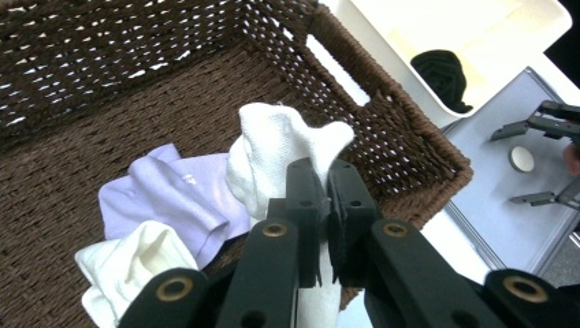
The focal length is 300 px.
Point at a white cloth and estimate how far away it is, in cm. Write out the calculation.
Position in the image: (119, 263)
Endpoints: (82, 298), (174, 233)
Size in the image = sqrt((174 - 82)^2 + (298 - 233)^2) = 113 px
True size ≈ 7.6 cm
Depth = focal length * true size / size in the image = 300 * 7.6 / 113 = 20.2 cm
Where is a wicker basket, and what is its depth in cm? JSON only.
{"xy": [132, 74], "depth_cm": 28.9}
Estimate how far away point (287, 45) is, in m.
0.288
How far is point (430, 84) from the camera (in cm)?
30.2
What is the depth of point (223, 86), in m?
0.315
